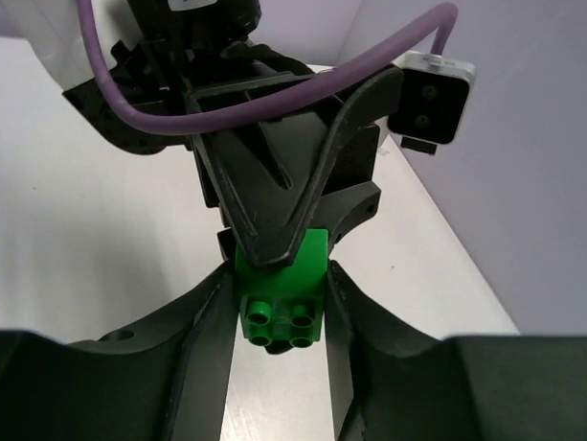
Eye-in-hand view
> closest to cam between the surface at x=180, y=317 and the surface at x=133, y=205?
the surface at x=180, y=317
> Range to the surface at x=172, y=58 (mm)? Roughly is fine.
230 mm
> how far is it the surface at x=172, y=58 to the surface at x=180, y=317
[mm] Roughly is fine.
193 mm
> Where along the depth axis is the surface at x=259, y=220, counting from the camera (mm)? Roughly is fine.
130 mm
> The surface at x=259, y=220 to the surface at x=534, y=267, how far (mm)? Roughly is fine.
555 mm
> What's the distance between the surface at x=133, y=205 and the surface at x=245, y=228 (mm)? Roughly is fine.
402 mm
